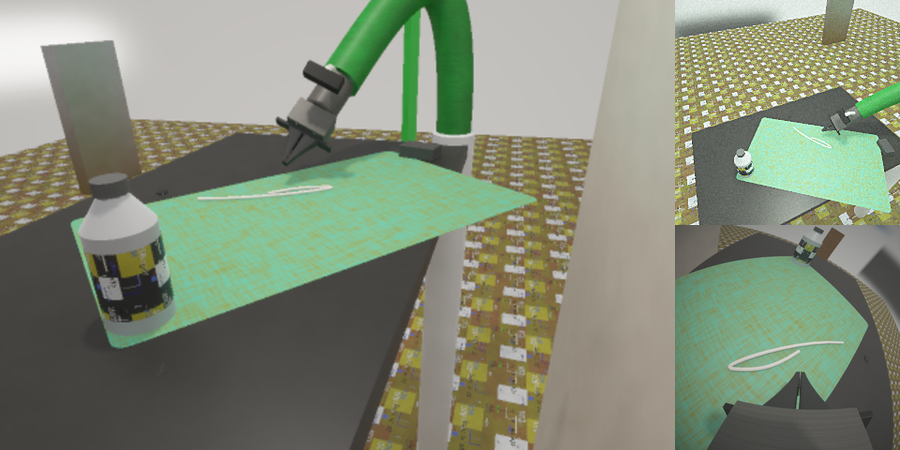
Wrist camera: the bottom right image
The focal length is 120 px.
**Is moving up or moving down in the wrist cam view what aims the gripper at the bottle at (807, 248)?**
up

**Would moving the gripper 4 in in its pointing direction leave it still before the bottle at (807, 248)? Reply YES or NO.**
YES

